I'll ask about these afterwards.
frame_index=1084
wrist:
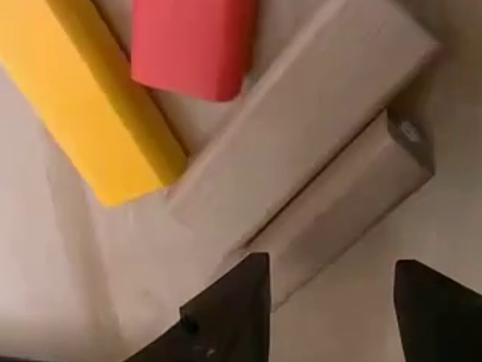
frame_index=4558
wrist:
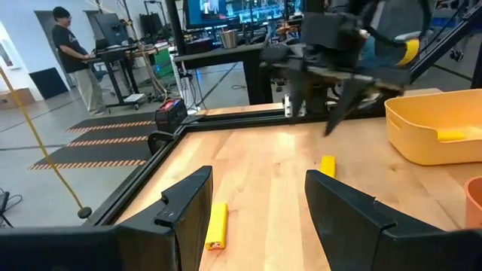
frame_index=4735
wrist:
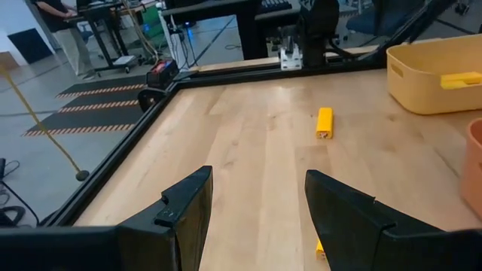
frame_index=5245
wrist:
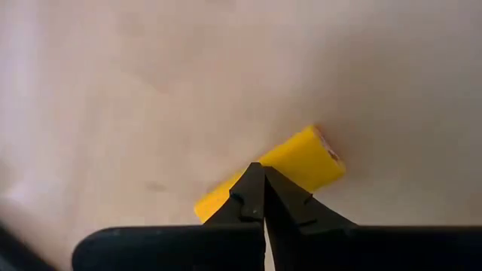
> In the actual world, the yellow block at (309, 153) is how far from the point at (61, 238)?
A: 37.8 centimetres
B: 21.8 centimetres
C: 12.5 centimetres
B: 21.8 centimetres
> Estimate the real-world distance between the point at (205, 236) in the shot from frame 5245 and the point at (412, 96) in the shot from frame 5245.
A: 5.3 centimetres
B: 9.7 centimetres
B: 9.7 centimetres
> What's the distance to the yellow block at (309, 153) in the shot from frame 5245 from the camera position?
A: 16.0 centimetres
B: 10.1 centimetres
B: 10.1 centimetres
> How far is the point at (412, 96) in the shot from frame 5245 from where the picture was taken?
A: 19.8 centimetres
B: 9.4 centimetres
B: 9.4 centimetres
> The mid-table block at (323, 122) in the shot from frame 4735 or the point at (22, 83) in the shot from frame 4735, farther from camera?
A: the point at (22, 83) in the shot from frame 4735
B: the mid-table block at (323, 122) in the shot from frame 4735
A: the point at (22, 83) in the shot from frame 4735
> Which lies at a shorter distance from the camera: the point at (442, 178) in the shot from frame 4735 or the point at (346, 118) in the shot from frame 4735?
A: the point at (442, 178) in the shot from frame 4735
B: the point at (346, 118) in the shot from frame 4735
A: the point at (442, 178) in the shot from frame 4735
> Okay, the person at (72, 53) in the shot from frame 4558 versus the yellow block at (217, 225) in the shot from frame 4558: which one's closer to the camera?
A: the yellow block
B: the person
A: the yellow block
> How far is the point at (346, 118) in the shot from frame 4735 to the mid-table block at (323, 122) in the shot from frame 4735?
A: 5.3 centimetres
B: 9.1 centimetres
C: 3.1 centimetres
A: 5.3 centimetres
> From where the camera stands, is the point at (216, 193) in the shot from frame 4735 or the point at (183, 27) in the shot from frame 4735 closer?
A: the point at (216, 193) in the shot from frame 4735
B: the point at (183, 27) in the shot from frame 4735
A: the point at (216, 193) in the shot from frame 4735
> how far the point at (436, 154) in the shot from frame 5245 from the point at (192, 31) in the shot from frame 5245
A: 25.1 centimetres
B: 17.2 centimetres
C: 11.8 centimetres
C: 11.8 centimetres
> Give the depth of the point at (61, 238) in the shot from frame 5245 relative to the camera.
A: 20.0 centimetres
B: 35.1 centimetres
A: 20.0 centimetres
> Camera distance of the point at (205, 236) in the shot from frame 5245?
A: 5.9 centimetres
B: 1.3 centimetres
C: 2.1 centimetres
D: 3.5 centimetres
D: 3.5 centimetres
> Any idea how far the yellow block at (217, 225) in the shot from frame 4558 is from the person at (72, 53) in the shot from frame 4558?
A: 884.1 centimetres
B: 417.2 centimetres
B: 417.2 centimetres
